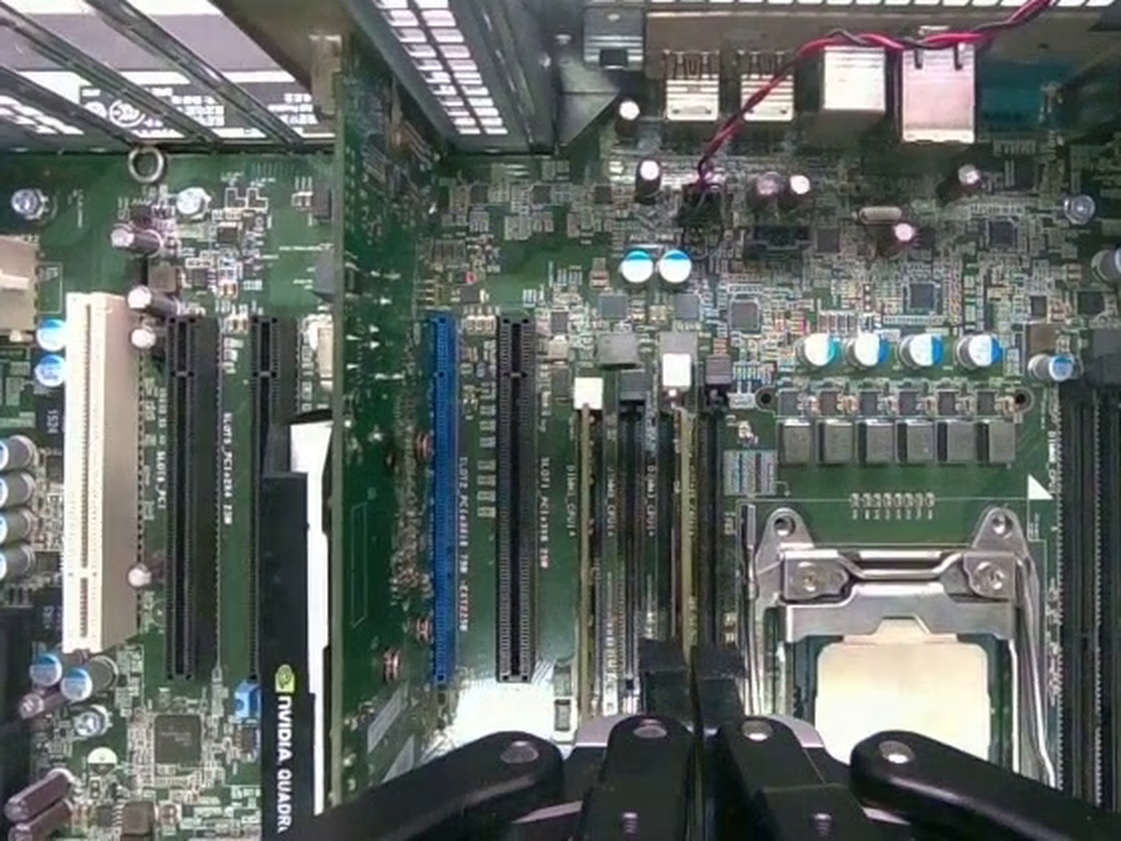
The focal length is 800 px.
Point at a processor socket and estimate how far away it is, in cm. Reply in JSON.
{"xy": [898, 670], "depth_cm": 19.5}
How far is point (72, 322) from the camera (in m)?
0.186
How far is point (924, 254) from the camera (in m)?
0.205
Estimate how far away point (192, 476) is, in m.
0.196
